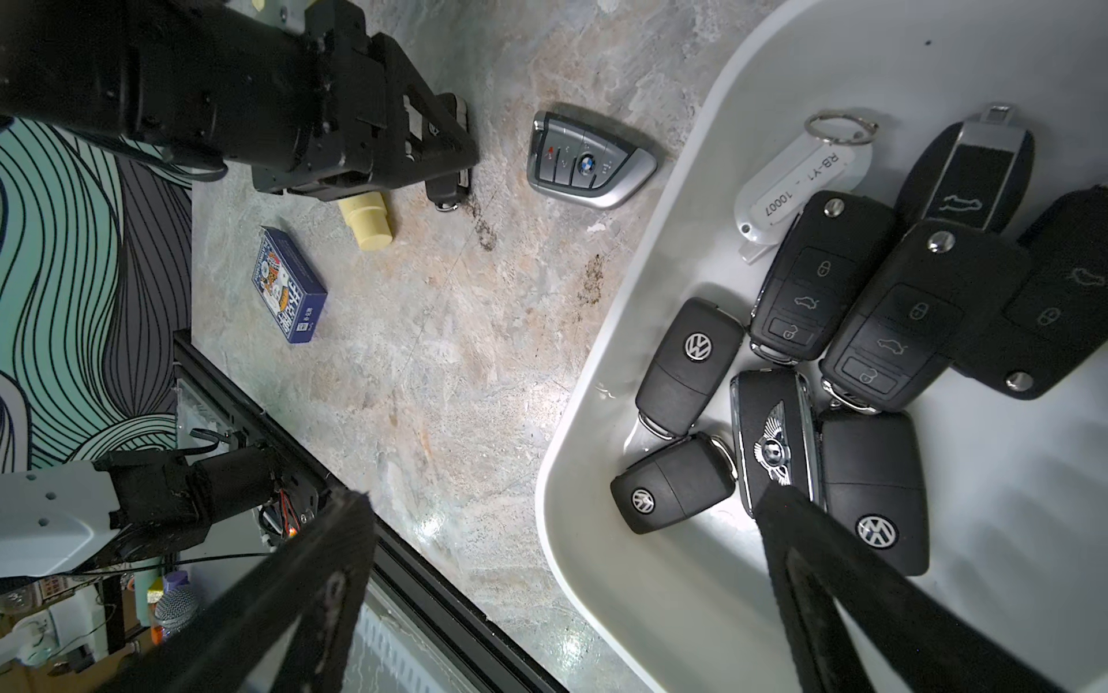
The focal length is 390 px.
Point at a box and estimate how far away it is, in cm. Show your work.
Pixel: (294, 294)
Edges: (261, 242), (314, 329)
Size in pixels = √((314 − 261)² + (329 − 242)²) = 102 px
Physical size ≈ 10.0 cm
Depth = focal length × physical size / size in pixels = 390 × 10.0 / 102 = 38.2 cm
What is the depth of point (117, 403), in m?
0.53
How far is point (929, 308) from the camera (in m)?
0.14
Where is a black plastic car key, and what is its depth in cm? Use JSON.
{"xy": [875, 492], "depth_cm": 15.8}
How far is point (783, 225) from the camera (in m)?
0.18
